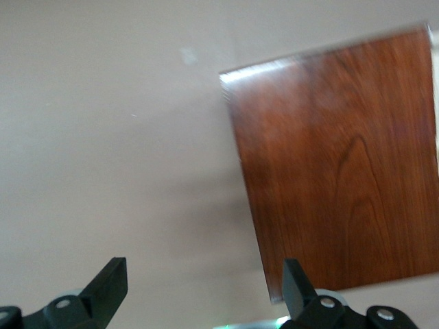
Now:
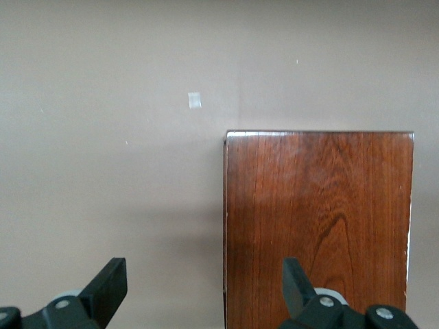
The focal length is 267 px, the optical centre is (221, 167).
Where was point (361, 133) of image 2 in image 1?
[366, 41]
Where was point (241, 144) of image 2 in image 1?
[239, 85]
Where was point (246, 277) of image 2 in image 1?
[272, 215]
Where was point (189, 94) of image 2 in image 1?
[182, 50]
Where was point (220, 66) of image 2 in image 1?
[206, 12]
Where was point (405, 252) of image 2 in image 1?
[435, 158]
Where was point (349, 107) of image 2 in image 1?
[355, 20]
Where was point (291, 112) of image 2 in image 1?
[291, 42]
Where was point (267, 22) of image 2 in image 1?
out of view
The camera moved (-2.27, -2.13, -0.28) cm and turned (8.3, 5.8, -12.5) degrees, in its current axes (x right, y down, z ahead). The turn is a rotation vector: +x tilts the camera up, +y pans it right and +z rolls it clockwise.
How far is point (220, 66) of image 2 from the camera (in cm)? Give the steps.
Match in image 1: (206, 12)
Lens distortion: small
Corrected for the turn = (206, 12) rotated by (-8.3, -5.8, 12.5) degrees = (209, 57)
Disparity in x = 209 - 220 = -11 px
Pixels from centre = 209 - 221 = -12 px
Depth = (focal length · move right - pixels from centre · move ahead) / disparity = (267 · (-2.27) - (-12) · (-0.28)) / (-11) = (-606.09 - 3.36) / (-11) = -609.45 / (-11) = 55.4 cm
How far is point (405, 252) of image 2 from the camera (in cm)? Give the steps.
Match in image 1: (435, 158)
Lens distortion: small
Corrected for the turn = (435, 158) rotated by (-8.3, -5.8, 12.5) degrees = (390, 237)
Disparity in x = 390 - 405 = -15 px
Pixels from centre = 390 - 221 = 169 px
Depth = (focal length · move right - pixels from centre · move ahead) / disparity = (267 · (-2.27) - 169 · (-0.28)) / (-15) = (-606.09 - (-47.32)) / (-15) = -558.77 / (-15) = 37.3 cm
